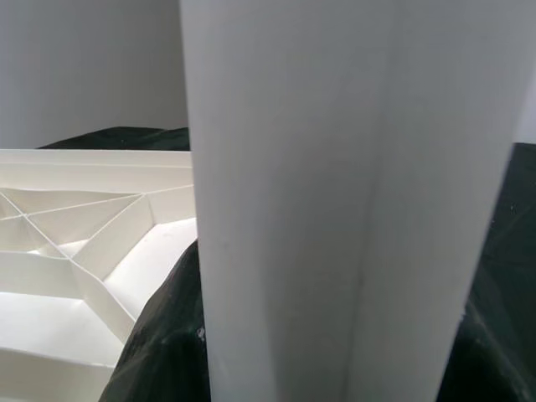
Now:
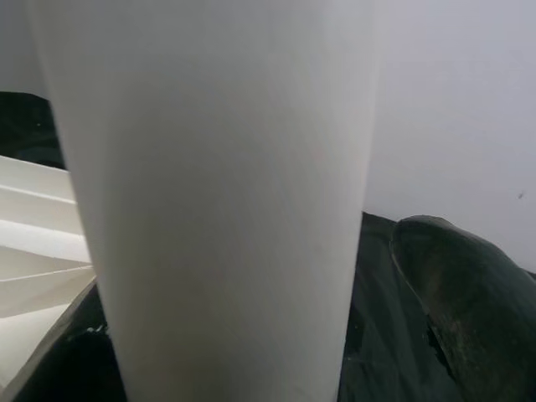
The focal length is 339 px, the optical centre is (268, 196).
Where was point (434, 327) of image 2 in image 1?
on the gripper
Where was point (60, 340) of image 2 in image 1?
on the gripper
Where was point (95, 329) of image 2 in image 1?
on the gripper
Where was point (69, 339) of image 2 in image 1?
on the gripper
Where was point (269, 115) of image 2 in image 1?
out of view
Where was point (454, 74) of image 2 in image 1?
out of view
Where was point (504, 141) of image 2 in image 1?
out of view
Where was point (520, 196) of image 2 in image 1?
out of view
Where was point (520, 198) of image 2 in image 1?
out of view
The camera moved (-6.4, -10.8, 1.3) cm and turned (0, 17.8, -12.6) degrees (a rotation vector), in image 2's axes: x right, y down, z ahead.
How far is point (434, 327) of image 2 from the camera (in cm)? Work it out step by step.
Same point in image 1: it moves with the camera, so can't triangulate
Estimated depth ≈ 7.2 cm
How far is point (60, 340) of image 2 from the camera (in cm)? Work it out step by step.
Same point in image 1: it moves with the camera, so can't triangulate
Estimated depth ≈ 6.0 cm
